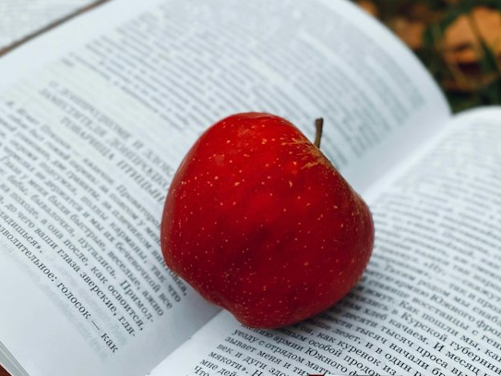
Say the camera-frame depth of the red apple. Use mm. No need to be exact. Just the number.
499
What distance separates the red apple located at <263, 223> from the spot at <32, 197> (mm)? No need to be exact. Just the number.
89
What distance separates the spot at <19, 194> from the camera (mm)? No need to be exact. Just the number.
530
